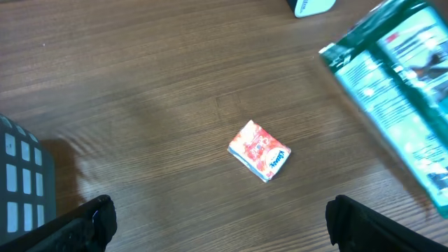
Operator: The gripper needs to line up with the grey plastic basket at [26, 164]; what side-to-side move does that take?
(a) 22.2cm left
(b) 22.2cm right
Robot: a
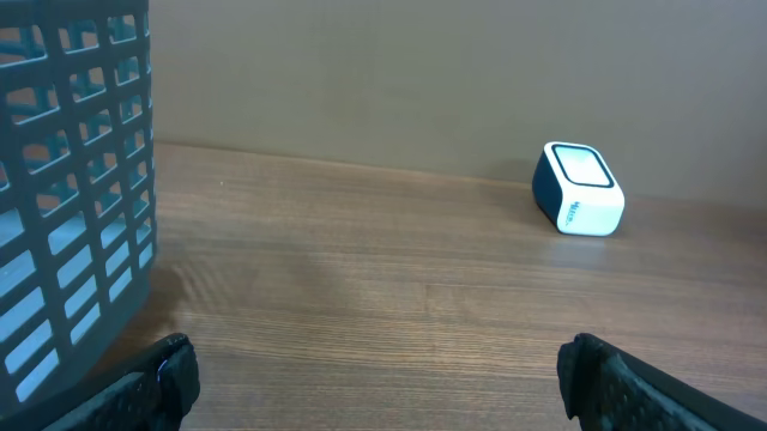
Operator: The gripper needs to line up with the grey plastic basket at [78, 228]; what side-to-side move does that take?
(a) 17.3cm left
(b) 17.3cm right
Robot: a
